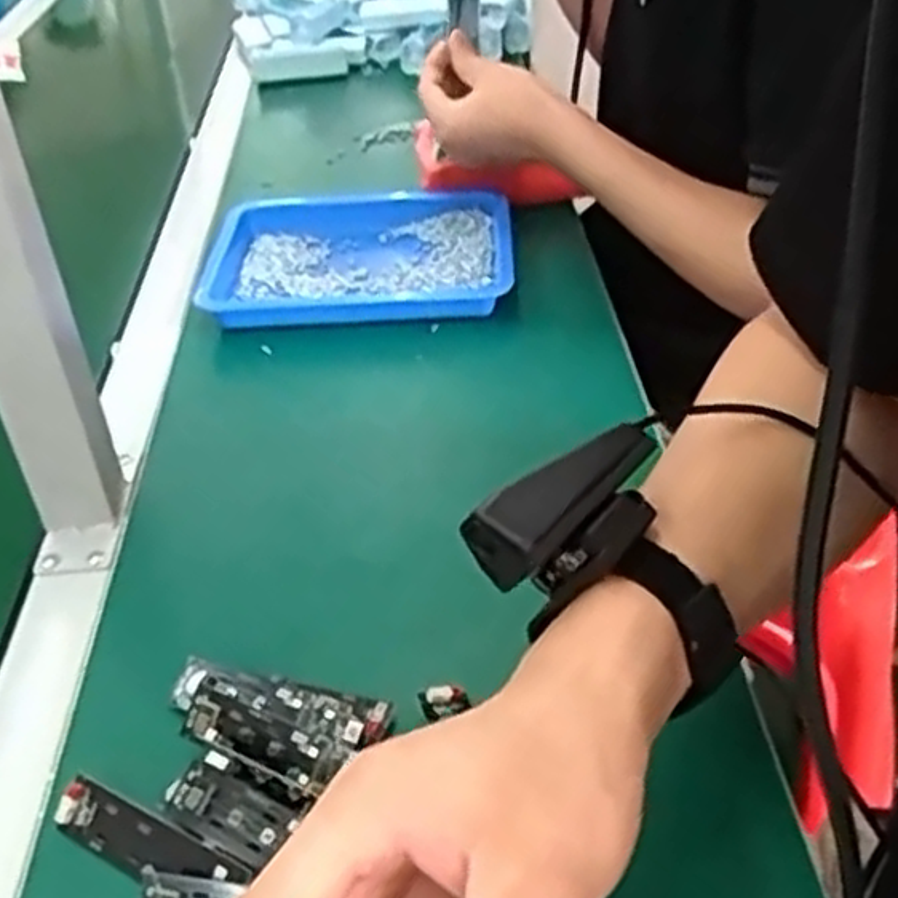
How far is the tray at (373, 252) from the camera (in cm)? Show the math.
Opposite edges: (201, 274), (515, 260)
Actual size ≈ 23.4 cm
Size in pixels = √((515 - 201)² + (274 - 260)²) = 314 px
Focal length ≈ 1060 px
Depth = focal length · actual size / size in pixels = 1060 · 23.4 / 314 = 79.0 cm
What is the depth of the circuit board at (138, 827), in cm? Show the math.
Opposite edges: (65, 788), (244, 884)
Actual size ≈ 7.8 cm
Size in pixels = √((244 - 65)² + (884 - 788)²) = 203 px
Depth = focal length · actual size / size in pixels = 1060 · 7.8 / 203 = 40.7 cm
